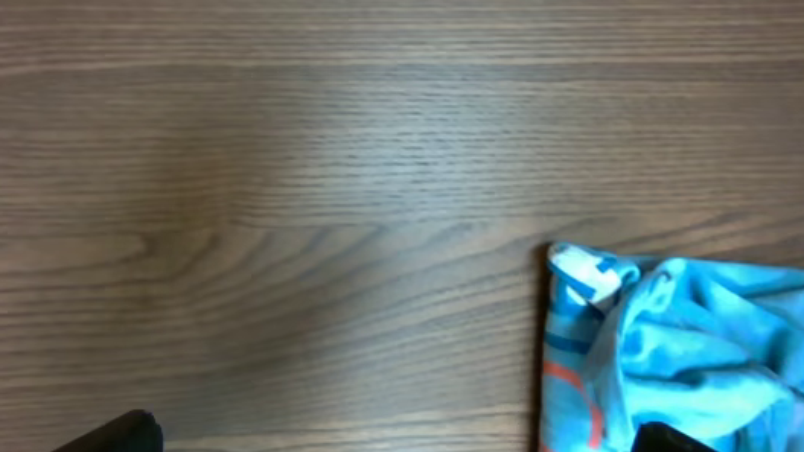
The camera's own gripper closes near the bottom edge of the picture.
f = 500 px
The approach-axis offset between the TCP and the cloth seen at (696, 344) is 0.16 metres.
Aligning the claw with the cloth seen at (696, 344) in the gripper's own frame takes 0.17 metres to the right and 0.09 metres down.
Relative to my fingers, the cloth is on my right.
